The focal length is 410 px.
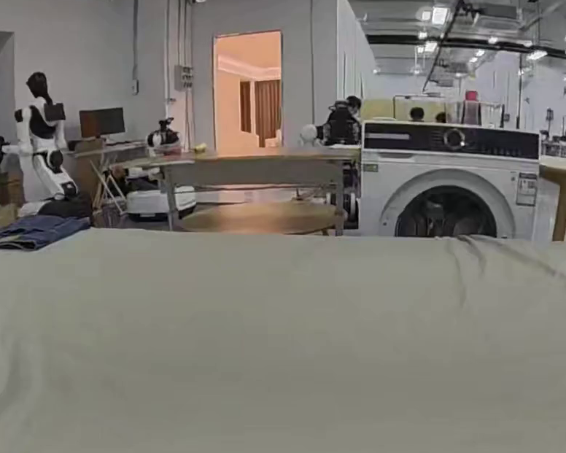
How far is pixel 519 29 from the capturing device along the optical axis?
681.1 cm

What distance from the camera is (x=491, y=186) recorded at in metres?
1.22

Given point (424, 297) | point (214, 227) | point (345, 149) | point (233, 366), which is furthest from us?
point (214, 227)

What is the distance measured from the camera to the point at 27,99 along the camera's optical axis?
4436mm

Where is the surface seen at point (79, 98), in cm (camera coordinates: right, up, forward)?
(-283.4, 183.1, 524.9)

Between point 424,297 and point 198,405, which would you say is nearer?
point 198,405

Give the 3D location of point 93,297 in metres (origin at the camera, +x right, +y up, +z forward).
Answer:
(-0.318, -0.108, 0.646)

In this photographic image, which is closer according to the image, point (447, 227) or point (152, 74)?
point (447, 227)

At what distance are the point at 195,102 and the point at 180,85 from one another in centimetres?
42.1

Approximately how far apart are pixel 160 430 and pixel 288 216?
1.60 m

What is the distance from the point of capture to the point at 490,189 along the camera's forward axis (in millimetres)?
1226

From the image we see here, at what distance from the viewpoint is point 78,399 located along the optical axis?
1.231ft

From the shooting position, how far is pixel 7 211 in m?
2.90

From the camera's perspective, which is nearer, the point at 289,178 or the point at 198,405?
the point at 198,405

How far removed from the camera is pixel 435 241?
0.92m

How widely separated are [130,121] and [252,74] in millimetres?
2250

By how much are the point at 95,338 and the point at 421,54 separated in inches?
321.04

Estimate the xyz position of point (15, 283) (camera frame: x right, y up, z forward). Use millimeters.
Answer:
(-542, -94, 729)

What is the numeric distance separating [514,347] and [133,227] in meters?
3.90

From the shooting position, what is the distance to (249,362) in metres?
0.44

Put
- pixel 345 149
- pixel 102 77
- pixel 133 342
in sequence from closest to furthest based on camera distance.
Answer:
pixel 133 342, pixel 345 149, pixel 102 77

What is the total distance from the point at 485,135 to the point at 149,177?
11.042ft

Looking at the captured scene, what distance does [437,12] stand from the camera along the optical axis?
23.994 feet
